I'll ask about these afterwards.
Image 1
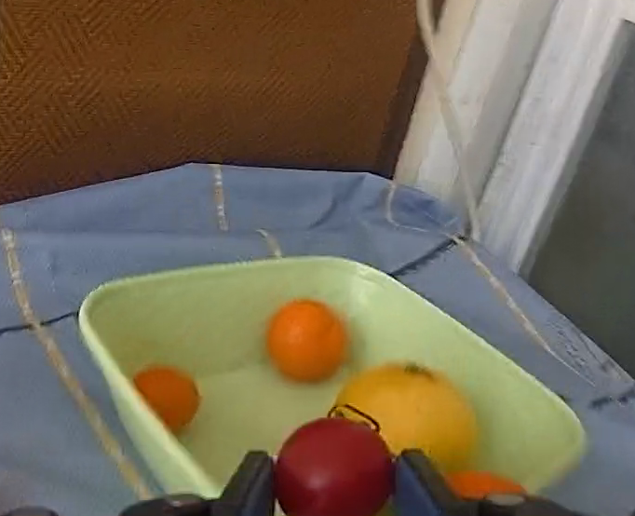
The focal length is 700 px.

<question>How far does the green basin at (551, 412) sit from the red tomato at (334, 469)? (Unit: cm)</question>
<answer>Roughly 18.6 cm.</answer>
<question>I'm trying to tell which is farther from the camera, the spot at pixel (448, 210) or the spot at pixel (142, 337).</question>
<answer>Farther: the spot at pixel (448, 210)</answer>
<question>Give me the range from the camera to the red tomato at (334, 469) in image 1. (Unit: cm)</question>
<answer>Close to 13.8 cm.</answer>
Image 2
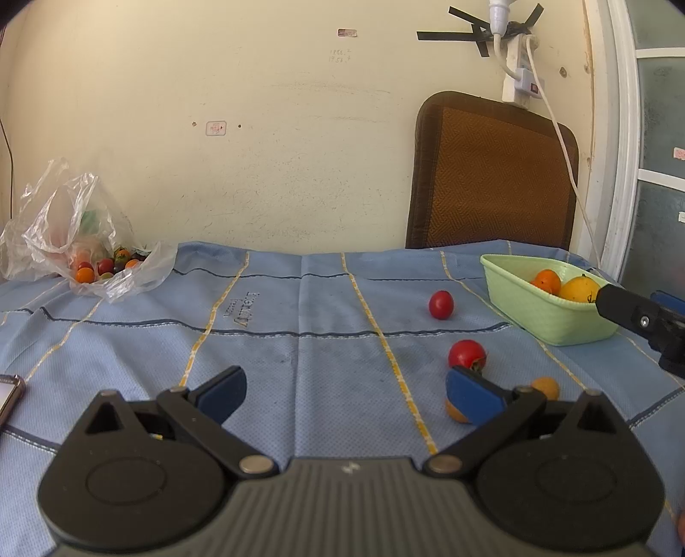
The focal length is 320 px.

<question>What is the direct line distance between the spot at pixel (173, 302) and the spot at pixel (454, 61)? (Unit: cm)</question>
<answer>Around 56.5 cm, point to point.</answer>
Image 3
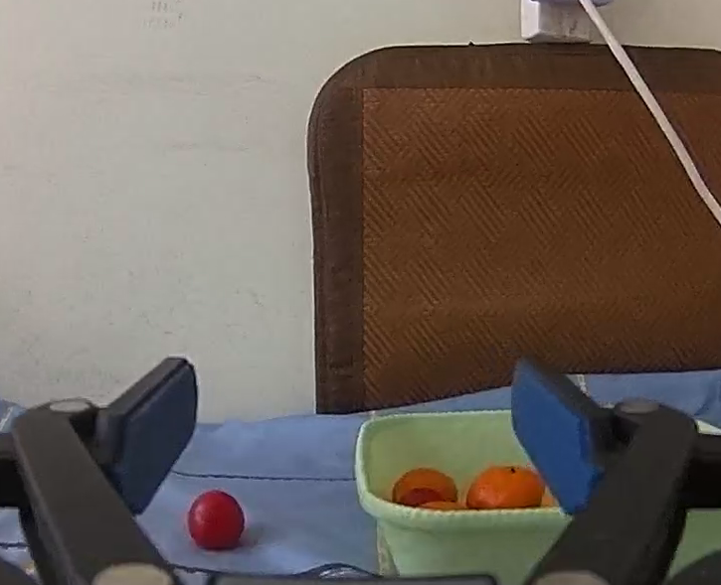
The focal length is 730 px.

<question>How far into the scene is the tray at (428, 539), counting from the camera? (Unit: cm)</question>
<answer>It's 24.7 cm away.</answer>
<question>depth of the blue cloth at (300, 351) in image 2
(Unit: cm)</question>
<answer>Its depth is about 25.0 cm.</answer>
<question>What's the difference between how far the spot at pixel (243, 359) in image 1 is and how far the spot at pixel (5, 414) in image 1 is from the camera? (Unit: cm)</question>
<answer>7.2 cm, approximately.</answer>
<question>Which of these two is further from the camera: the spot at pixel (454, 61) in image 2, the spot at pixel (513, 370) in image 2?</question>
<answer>The spot at pixel (454, 61) in image 2 is deeper.</answer>
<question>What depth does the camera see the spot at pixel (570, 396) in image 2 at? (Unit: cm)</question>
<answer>About 20.2 cm.</answer>
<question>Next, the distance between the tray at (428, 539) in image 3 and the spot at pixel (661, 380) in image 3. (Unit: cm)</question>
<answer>approx 36.1 cm</answer>
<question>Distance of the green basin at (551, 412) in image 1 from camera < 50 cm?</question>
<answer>yep</answer>
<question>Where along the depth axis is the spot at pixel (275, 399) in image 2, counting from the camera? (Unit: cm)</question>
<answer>Roughly 19.7 cm from the viewpoint.</answer>
